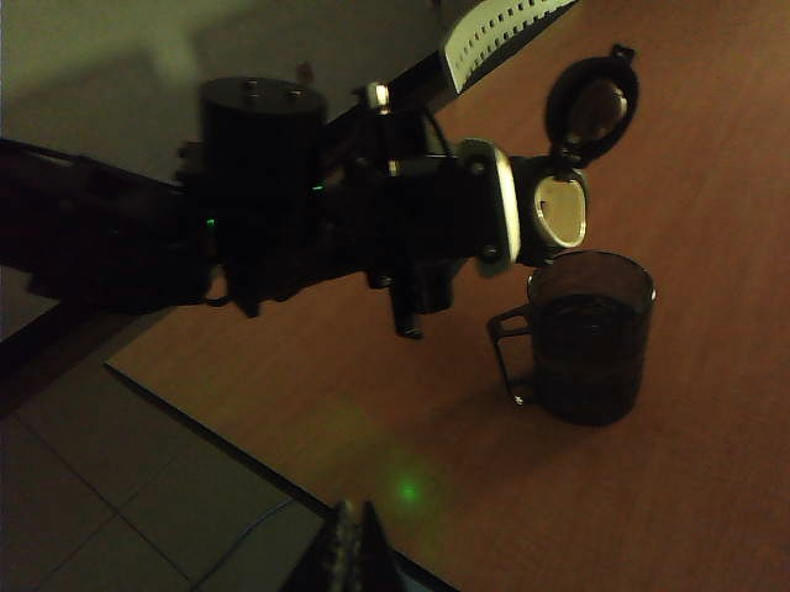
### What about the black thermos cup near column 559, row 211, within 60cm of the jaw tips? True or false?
true

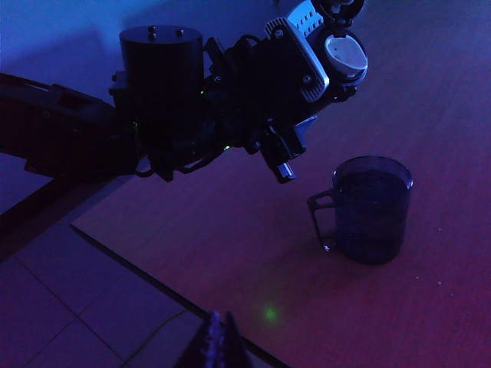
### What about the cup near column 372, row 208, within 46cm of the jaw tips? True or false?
true

